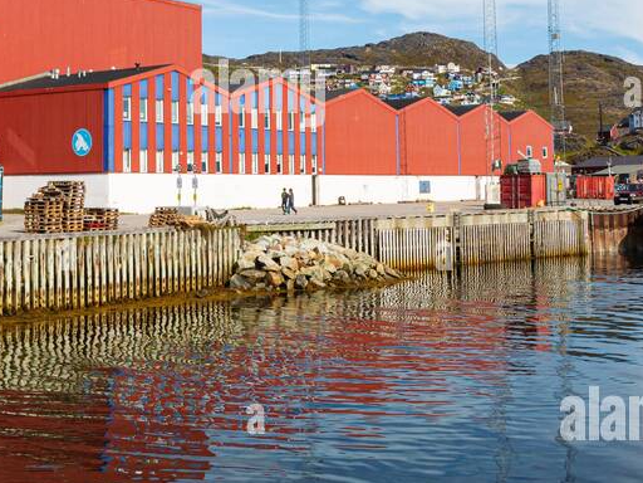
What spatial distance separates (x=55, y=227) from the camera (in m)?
40.4

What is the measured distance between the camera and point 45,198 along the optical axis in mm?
42813

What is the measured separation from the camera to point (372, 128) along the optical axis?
79.6 m

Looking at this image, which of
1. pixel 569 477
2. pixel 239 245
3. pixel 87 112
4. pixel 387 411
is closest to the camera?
pixel 569 477

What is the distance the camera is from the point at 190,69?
62.1m

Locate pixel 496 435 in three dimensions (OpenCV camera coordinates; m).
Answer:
(3.15, 3.49, 17.79)

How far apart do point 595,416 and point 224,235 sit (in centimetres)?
2117

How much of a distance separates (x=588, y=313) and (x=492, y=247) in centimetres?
1968

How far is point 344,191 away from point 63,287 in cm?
4676

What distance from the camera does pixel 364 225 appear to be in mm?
46009

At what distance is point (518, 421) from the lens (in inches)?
744

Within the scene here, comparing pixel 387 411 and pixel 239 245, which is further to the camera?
pixel 239 245

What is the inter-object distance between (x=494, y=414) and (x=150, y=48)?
61.1m

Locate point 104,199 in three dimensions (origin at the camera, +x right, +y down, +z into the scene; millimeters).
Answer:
(-13015, -2544, 55464)

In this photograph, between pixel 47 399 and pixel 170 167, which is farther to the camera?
pixel 170 167

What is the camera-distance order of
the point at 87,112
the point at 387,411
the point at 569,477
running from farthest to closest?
the point at 87,112, the point at 387,411, the point at 569,477

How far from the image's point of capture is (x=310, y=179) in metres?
73.0

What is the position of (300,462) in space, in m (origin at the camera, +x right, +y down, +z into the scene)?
(-0.37, 3.56, 15.72)

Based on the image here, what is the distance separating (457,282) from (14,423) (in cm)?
3081

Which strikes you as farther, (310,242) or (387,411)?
(310,242)

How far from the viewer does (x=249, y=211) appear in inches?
2489

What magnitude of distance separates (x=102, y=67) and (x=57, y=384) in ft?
175

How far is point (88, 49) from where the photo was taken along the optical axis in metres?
68.9
